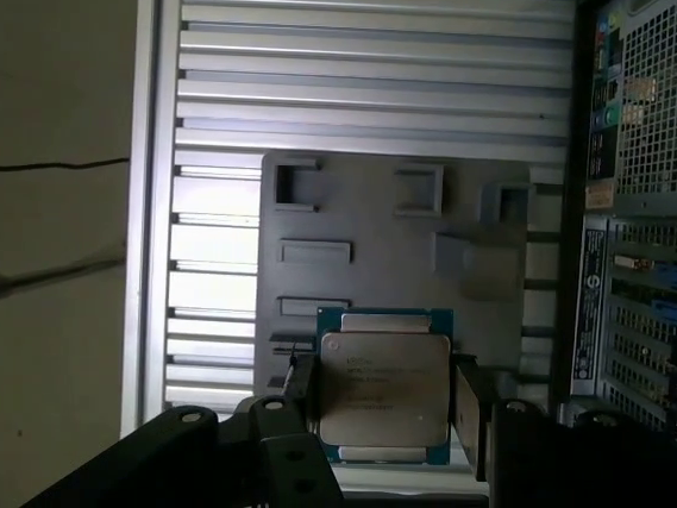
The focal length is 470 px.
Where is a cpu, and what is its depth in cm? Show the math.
Pixel: (384, 394)
Endpoints: (383, 462), (385, 310)
Size in pixels = sqrt((385 - 383)**2 + (462 - 310)**2) = 152 px
Physical size ~ 5.0 cm
Depth = focal length * physical size / size in pixels = 470 * 5.0 / 152 = 15.5 cm
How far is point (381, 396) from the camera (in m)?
0.15
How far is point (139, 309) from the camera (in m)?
0.39
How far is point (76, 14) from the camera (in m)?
1.21
